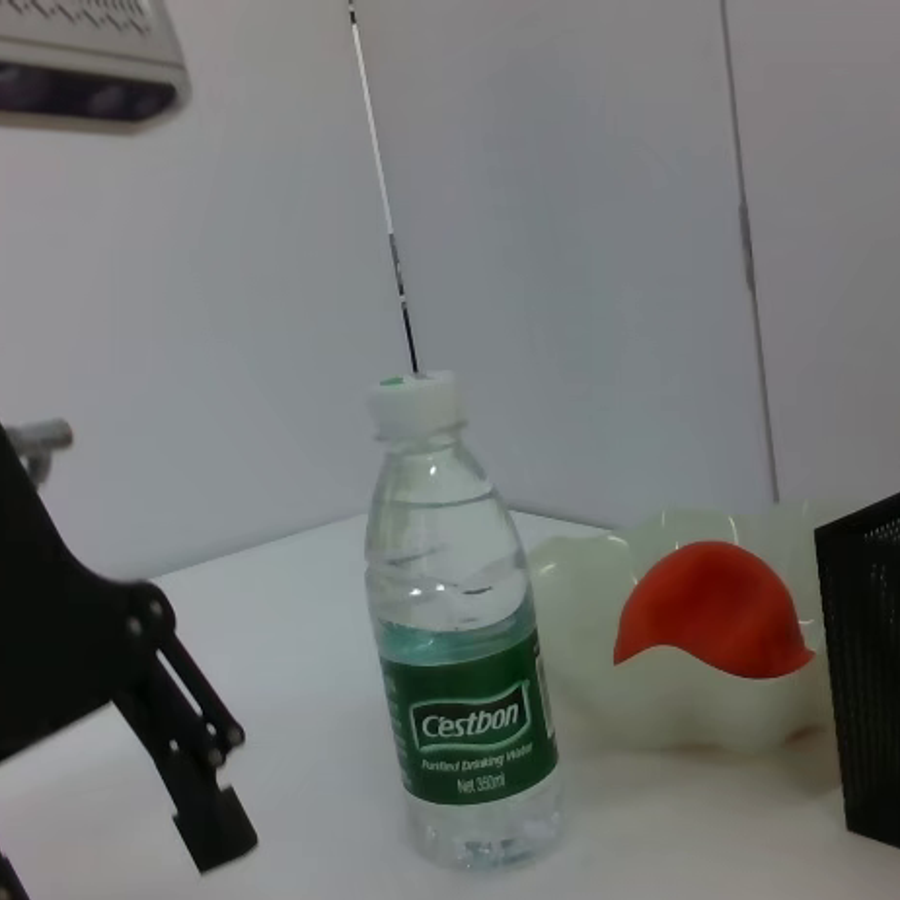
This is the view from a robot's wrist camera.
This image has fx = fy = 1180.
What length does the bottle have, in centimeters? Approx. 17.7 cm.
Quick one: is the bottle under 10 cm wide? Yes.
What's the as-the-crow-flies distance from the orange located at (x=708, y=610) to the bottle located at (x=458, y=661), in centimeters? Approx. 14.2 cm.
